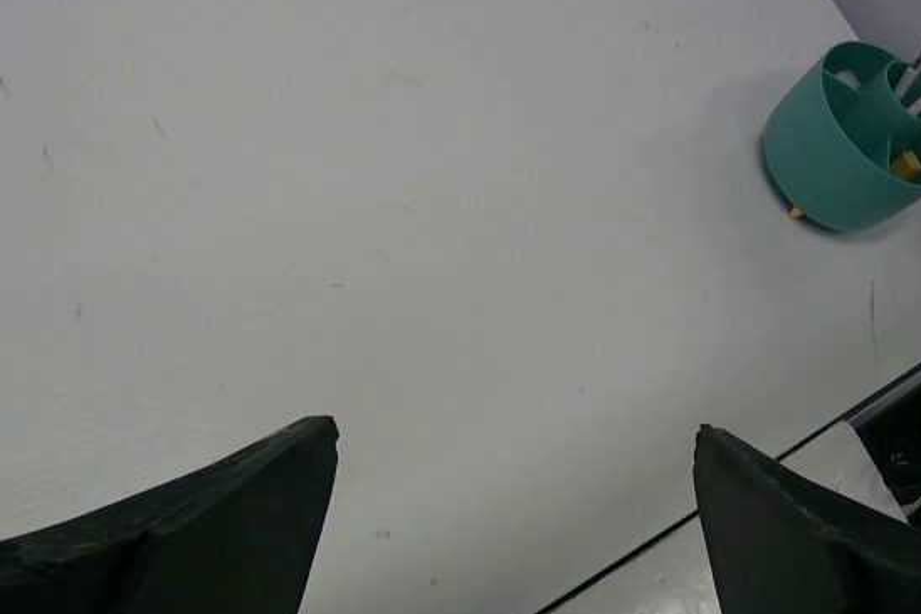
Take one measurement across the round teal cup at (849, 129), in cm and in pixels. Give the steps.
Real span ~ 13.7 cm
Edge pixels: (802, 79), (915, 200)
Span in the image = sqrt((915 - 802)**2 + (200 - 79)**2) = 166 px
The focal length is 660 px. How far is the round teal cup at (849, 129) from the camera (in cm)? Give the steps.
Distance from the camera = focal length * real span / span in the image = 660 * 13.7 / 166 = 54.5 cm
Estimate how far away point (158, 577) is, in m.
0.082
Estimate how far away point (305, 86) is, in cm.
46.8
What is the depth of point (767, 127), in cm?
59.8
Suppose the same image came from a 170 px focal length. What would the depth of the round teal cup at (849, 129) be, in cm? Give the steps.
Distance from the camera = focal length * real span / span in the image = 170 * 13.7 / 166 = 14.0 cm
